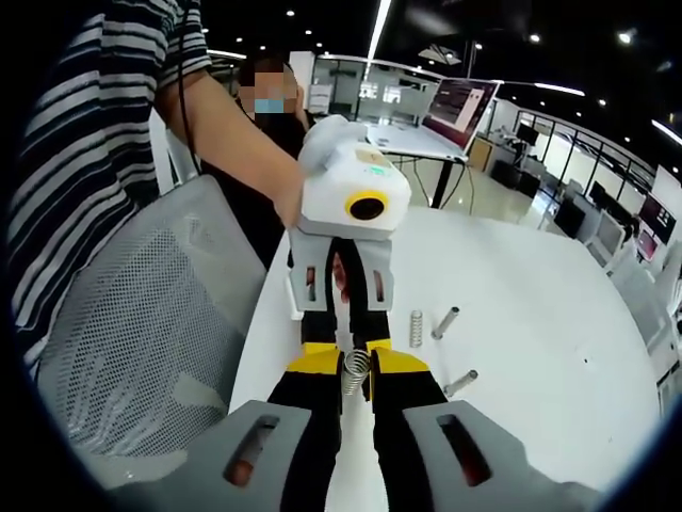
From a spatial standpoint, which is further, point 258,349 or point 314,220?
point 258,349

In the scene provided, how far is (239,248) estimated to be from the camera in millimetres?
283

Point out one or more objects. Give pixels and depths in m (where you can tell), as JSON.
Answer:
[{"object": "spring", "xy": [355, 374], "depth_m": 0.112}, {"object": "person", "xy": [76, 139]}, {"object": "pin", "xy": [444, 321], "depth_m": 0.250}]

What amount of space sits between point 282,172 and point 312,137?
83 millimetres

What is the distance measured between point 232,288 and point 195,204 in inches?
4.56

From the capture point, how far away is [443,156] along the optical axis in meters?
0.50

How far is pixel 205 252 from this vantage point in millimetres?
220

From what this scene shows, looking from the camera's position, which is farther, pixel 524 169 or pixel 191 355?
pixel 524 169

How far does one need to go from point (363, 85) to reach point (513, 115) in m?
3.75

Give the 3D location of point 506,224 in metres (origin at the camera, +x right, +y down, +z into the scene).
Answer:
(0.490, -0.089, 0.582)

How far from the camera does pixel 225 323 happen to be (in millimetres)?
235

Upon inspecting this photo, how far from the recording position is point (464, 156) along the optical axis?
1.630 feet

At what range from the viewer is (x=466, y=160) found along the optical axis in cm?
49.7

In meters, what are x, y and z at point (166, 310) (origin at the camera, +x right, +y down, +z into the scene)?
(-0.177, 0.056, 0.160)

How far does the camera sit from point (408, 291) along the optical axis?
1.096 feet

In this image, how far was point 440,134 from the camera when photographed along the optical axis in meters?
0.60

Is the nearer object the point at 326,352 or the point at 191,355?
the point at 326,352

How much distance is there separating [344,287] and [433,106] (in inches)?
31.60
